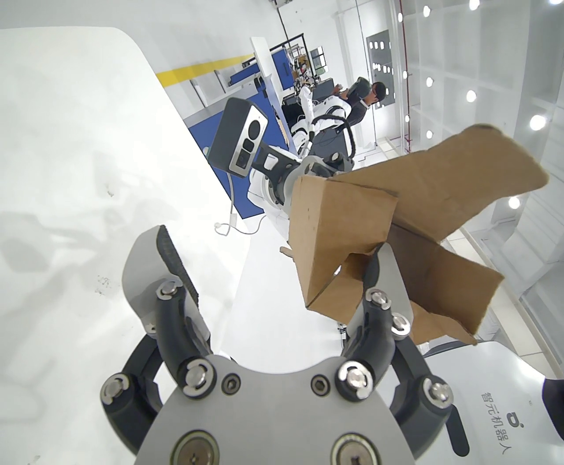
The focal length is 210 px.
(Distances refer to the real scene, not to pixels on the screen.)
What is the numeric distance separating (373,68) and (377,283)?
8.263m

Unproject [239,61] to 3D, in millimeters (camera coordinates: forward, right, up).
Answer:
(3090, -530, 2686)

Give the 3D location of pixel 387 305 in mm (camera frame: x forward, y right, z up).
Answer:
(84, 45, -27)

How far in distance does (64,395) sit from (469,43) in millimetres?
7073

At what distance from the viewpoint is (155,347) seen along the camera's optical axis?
83mm

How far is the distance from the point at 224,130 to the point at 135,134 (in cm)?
28.9

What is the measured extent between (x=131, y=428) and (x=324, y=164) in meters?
0.226

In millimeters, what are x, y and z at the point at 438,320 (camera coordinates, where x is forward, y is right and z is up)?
(117, 95, -48)

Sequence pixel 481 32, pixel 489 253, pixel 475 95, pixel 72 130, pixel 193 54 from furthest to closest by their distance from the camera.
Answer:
pixel 489 253
pixel 475 95
pixel 481 32
pixel 193 54
pixel 72 130

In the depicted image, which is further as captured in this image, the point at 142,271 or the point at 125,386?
the point at 142,271

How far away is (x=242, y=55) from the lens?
128.02 inches

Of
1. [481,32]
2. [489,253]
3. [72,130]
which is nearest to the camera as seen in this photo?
[72,130]

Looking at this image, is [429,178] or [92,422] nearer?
[429,178]

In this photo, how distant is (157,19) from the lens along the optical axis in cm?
152.6

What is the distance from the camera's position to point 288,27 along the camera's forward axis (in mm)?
5426

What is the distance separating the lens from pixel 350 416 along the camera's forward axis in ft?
0.171

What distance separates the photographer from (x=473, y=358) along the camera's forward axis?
0.339m

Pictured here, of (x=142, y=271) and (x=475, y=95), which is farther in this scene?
(x=475, y=95)

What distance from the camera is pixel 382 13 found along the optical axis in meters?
5.175

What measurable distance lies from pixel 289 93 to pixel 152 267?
3.305 meters

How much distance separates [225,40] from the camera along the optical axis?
2.720 m

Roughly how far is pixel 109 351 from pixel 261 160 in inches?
12.40

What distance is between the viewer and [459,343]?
1.268 ft
